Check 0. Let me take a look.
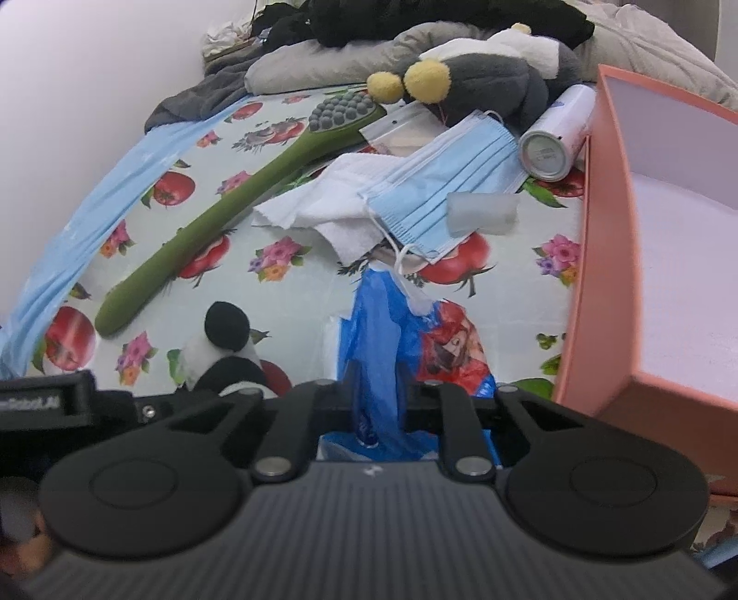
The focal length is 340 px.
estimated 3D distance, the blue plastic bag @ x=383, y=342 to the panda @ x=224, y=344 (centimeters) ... 11
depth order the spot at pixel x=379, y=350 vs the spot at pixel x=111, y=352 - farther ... spot at pixel x=111, y=352
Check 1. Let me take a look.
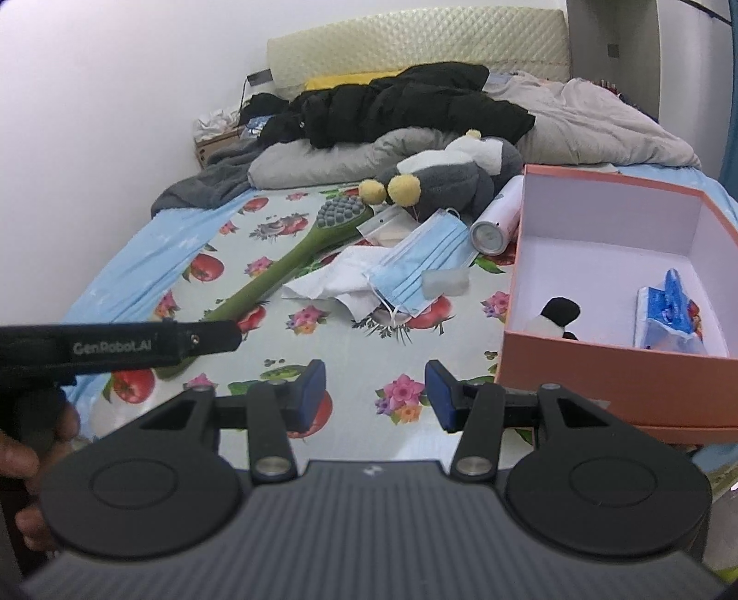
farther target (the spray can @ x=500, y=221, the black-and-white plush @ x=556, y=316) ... spray can
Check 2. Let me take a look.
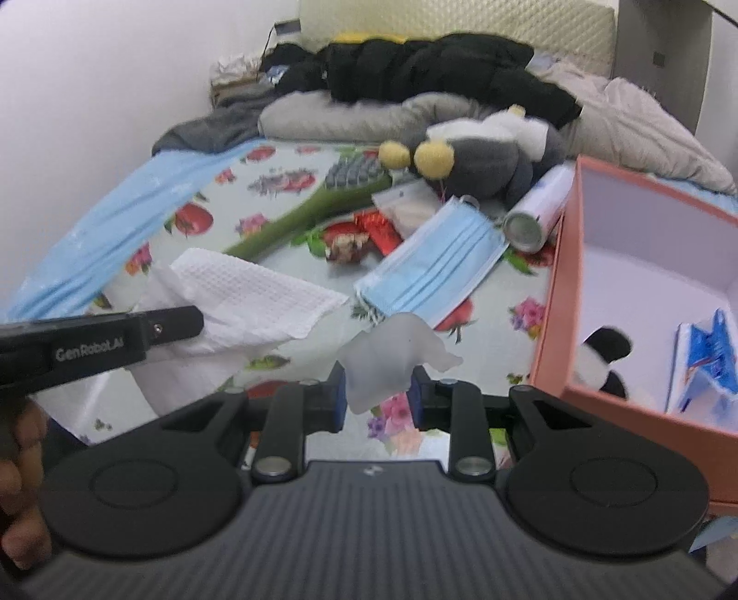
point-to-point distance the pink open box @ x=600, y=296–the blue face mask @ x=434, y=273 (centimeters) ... 20
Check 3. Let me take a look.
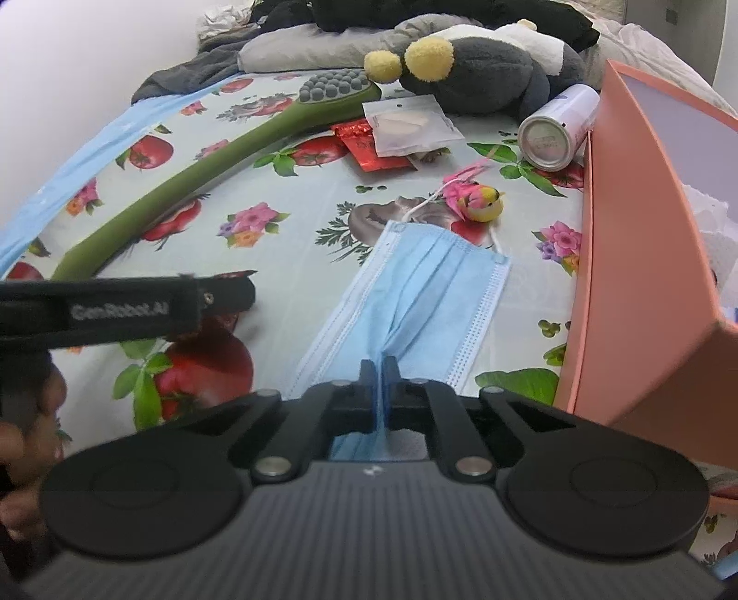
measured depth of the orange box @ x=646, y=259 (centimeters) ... 9
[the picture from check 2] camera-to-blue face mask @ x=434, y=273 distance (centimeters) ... 37
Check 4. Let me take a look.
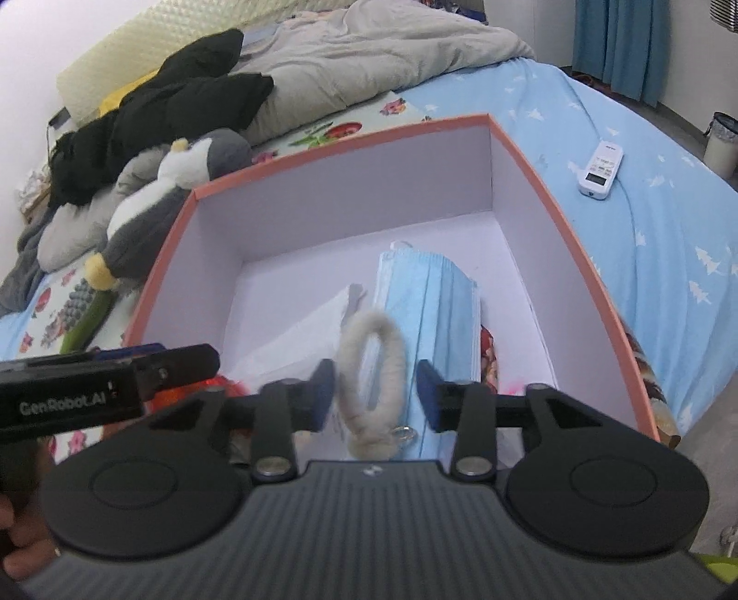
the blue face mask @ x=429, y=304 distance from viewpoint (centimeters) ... 23
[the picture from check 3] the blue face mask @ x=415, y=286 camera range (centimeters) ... 21
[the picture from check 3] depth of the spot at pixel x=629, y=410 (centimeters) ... 7
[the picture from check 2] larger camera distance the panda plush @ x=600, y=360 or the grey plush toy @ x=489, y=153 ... grey plush toy
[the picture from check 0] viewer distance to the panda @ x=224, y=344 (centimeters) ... 19
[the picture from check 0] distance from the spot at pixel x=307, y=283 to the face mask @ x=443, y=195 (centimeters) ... 15
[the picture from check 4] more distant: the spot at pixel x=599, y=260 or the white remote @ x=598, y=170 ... white remote @ x=598, y=170
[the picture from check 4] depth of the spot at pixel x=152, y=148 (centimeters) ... 52
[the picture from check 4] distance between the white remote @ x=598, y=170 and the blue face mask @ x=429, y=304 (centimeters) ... 32
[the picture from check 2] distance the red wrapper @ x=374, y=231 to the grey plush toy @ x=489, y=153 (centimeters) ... 18
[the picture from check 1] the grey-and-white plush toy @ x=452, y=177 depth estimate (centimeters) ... 50
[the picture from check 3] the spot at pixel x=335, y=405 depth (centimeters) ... 9
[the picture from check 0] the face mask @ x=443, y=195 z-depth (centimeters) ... 30
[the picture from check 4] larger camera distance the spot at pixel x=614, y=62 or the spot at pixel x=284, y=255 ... spot at pixel x=614, y=62
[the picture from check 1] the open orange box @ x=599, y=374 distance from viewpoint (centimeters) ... 20
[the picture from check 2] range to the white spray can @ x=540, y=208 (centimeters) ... 38
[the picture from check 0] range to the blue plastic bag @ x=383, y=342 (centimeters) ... 14
